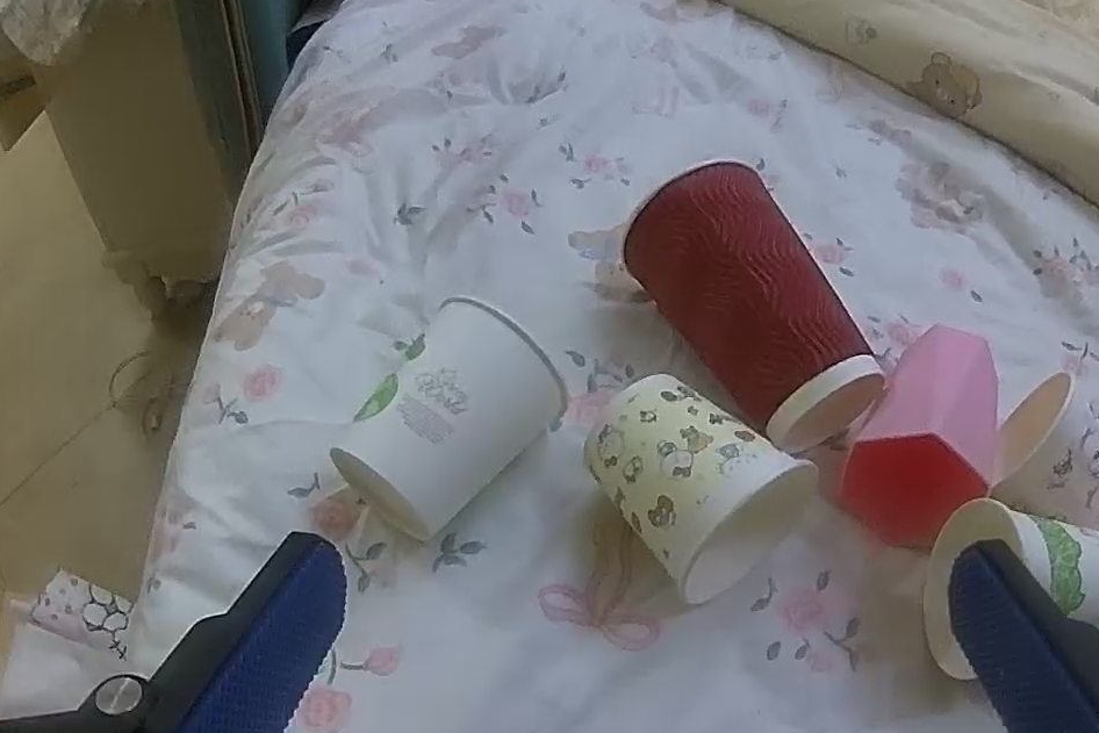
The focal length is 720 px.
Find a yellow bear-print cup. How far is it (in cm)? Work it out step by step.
Position in the image: (694, 488)
Opposite edges: (632, 531), (744, 424)
Apparent size = √((744 − 632)² + (531 − 424)²) = 155 px
Real size ≈ 5.6 cm
Distance = focal length × real size ÷ apparent size = 720 × 5.6 ÷ 155 = 26.0 cm
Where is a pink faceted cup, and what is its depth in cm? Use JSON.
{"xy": [920, 447], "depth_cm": 26.5}
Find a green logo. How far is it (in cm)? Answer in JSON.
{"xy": [379, 396], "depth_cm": 25.7}
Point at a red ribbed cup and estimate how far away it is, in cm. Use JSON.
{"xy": [740, 296], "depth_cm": 31.4}
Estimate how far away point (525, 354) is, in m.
0.276
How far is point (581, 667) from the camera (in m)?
0.242
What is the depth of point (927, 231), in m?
0.458
